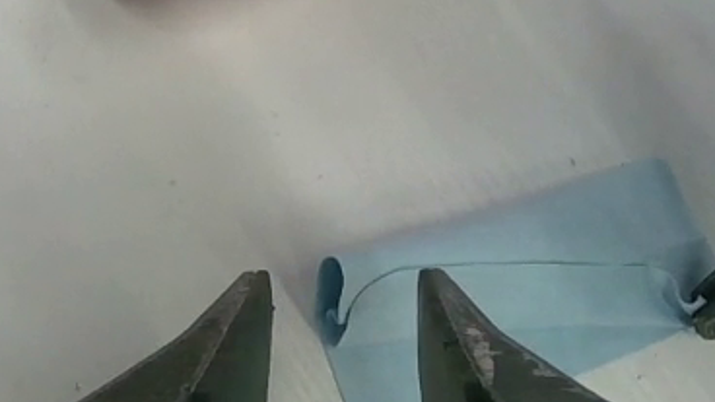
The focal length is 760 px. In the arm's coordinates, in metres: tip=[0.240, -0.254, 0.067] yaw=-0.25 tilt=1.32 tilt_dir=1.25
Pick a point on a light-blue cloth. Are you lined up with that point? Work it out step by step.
Light-blue cloth: pixel (581, 268)
Spot straight below the gripper: (280, 350)
Error right in the image ≈ 0.093 m
Error up in the image ≈ 0.030 m
Image right, in the arm's axes = (cos(yaw), sin(yaw)) = (cos(-0.25), sin(-0.25)) = (0.969, -0.247)
Image up, in the arm's axes = (-sin(yaw), cos(yaw)) = (0.247, 0.969)
Move = error right * image right + error up * image up = 0.093 * (0.969, -0.247) + 0.030 * (0.247, 0.969) = (0.098, 0.006) m
New position = tip + move = (0.240, -0.254) + (0.098, 0.006) = (0.338, -0.248) m
Distance to move = sqrt(0.098^2 + 0.006^2) = 0.098 m
Lined up (within 0.02 m)? 0.098 >= 0.02, so no
